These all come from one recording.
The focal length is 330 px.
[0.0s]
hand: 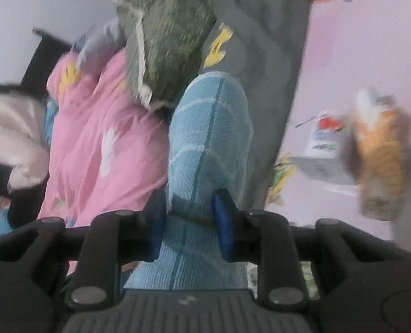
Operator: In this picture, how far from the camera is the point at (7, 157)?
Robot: 118.6 centimetres
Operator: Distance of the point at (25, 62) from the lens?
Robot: 210.8 centimetres
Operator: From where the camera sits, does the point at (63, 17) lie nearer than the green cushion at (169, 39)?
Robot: No
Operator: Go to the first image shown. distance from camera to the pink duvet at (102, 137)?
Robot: 64.4 centimetres
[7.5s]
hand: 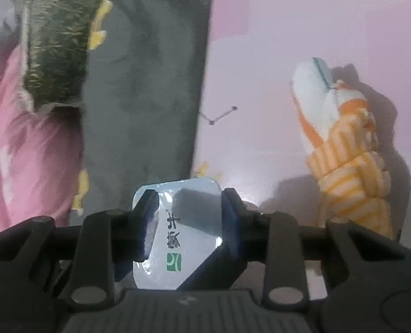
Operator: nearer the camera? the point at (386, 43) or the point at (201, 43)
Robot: The point at (386, 43)
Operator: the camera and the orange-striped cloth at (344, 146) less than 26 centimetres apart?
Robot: Yes
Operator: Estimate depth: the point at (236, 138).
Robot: 26.9 centimetres
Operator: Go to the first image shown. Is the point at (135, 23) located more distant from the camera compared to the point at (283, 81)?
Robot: Yes
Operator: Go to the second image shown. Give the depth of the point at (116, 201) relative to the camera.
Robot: 31.5 centimetres
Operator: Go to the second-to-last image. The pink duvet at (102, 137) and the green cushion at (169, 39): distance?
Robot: 24.0 centimetres
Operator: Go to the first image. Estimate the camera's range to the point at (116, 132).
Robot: 61.1 centimetres
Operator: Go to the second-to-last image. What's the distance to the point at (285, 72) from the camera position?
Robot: 43.7 centimetres
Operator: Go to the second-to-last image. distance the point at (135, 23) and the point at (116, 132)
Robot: 33.6 centimetres
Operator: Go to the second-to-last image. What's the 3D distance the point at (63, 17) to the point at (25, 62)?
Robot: 46.7 centimetres
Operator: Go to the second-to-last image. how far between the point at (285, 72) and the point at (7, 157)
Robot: 118.3 centimetres
